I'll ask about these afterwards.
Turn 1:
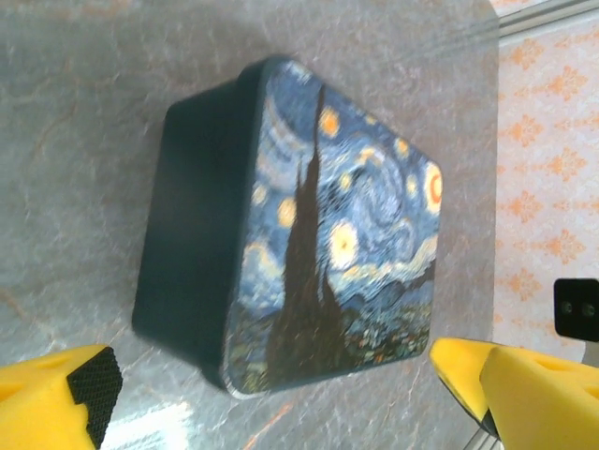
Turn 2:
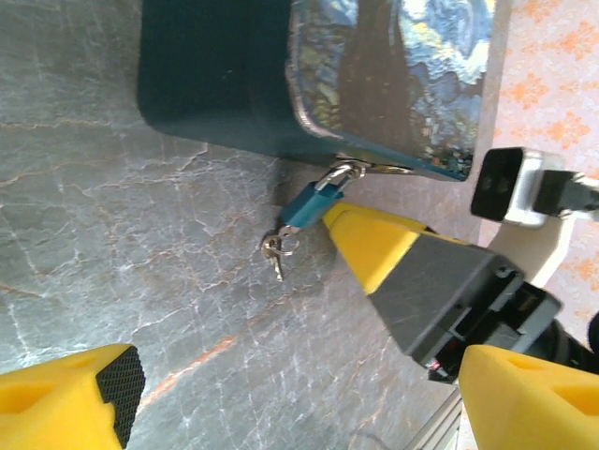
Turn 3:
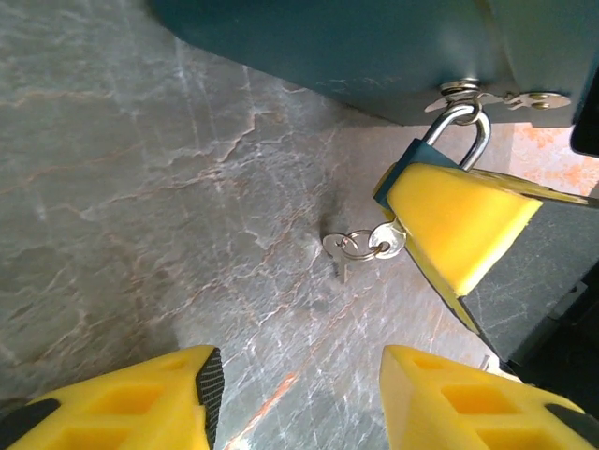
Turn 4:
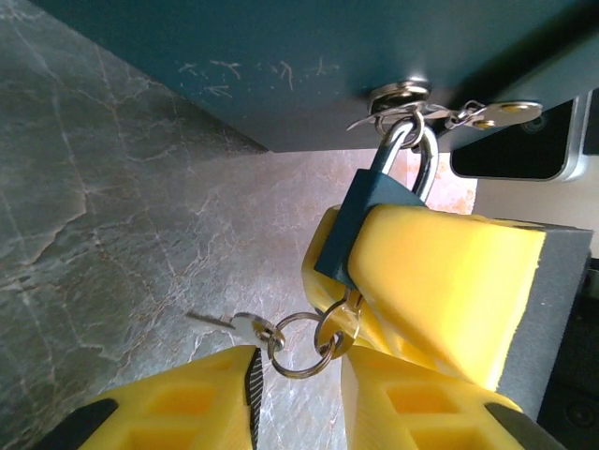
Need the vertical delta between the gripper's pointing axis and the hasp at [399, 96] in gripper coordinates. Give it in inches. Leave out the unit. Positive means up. +2.5
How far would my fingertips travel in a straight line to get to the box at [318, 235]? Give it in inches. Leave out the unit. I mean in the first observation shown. 2.8
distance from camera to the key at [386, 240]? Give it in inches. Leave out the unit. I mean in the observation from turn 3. 5.1
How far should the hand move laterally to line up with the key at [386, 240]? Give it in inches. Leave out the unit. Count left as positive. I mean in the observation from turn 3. -1.2
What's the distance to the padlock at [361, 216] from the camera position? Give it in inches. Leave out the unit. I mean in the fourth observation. 2.9
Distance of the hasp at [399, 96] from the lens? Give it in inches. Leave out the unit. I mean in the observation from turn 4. 2.9
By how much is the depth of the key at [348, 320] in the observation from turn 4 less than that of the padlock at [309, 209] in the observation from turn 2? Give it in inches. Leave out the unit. 4.2
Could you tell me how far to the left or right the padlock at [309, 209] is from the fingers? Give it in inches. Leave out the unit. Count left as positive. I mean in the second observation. -0.2
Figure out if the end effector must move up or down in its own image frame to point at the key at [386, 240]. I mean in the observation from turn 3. up
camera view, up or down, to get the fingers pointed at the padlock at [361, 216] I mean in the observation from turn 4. up
